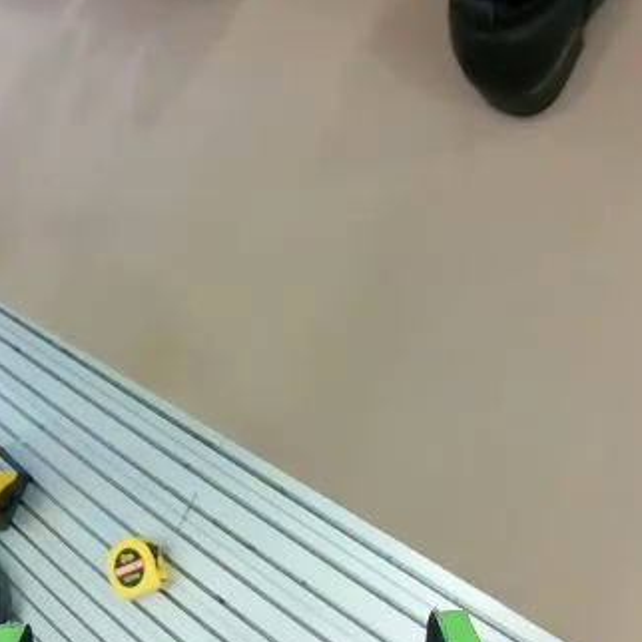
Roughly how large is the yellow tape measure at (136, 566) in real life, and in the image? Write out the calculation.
Actual size ≈ 6.0 cm
Edges: (123, 538), (148, 593)
Apparent size = sqrt((148 - 123)^2 + (593 - 538)^2) = 60 px
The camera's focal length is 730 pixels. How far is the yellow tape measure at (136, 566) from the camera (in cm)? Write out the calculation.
Distance from the camera = focal length * actual size / apparent size = 730 * 6.0 / 60 = 73.0 cm
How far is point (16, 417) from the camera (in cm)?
84.9
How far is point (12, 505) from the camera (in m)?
0.83
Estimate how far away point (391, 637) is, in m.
0.57
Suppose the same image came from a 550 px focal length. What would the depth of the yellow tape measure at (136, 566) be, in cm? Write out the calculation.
Distance from the camera = focal length * actual size / apparent size = 550 * 6.0 / 60 = 55.0 cm
